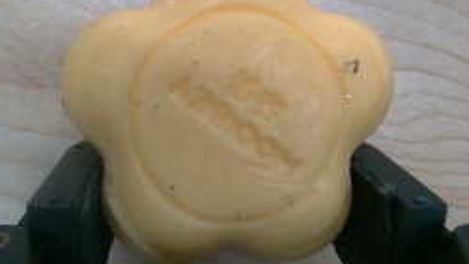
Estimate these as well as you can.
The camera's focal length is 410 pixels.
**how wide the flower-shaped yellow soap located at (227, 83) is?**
In reality, the flower-shaped yellow soap located at (227, 83) is 5.9 centimeters wide.

